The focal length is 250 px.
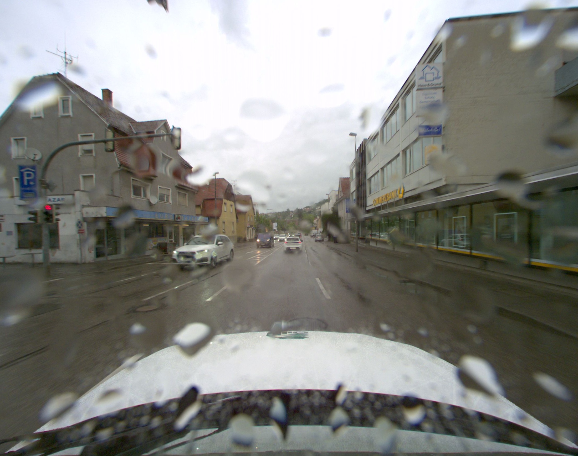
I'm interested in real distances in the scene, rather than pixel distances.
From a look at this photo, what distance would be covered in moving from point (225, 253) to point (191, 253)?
242cm

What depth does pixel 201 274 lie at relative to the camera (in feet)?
34.3

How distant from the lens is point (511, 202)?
8991mm

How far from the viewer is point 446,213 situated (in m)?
12.0

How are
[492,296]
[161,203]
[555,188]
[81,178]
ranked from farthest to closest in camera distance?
1. [161,203]
2. [81,178]
3. [555,188]
4. [492,296]

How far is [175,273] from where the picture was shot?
11.2m

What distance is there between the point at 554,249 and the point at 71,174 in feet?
84.1

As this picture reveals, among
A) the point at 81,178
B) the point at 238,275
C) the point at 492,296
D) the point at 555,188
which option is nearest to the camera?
the point at 492,296

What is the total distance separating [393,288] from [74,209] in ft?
57.8

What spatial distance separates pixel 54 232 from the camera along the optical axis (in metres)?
18.1

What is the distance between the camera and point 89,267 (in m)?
14.9

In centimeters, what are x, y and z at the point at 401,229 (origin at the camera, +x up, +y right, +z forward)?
(-14, 883, 2023)

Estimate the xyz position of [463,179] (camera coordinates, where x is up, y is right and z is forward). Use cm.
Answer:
(209, 763, 1139)

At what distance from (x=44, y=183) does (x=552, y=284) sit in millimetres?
18352

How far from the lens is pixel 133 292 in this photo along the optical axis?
7.35m

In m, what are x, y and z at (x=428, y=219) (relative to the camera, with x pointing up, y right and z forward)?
(0.41, 7.34, 13.63)

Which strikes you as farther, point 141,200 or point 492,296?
point 141,200

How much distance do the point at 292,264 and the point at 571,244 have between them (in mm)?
10236

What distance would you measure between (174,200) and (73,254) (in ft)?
36.7

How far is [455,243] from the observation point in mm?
11295

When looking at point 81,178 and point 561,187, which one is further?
point 81,178

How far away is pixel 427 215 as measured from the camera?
1594cm

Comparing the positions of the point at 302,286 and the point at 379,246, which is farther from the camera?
the point at 379,246
